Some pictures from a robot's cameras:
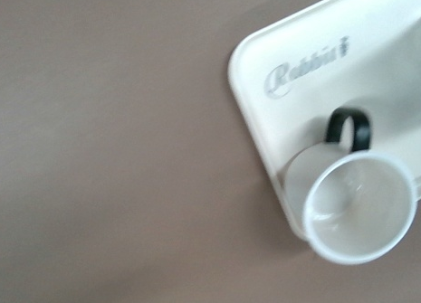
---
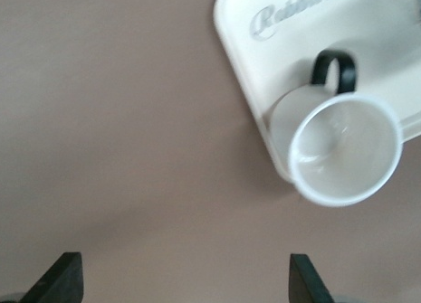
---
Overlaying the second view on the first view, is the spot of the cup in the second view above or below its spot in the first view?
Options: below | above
above
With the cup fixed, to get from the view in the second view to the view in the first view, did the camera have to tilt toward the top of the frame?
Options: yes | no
yes
